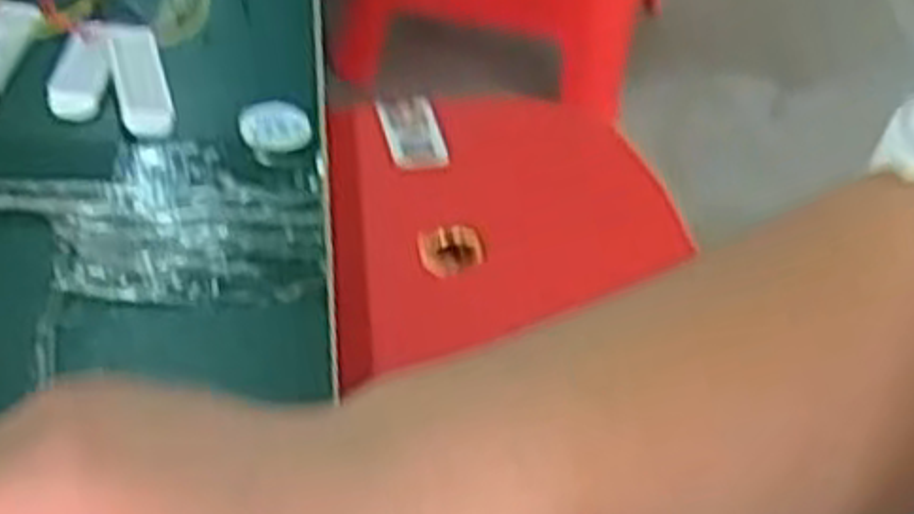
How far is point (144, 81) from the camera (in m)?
0.553
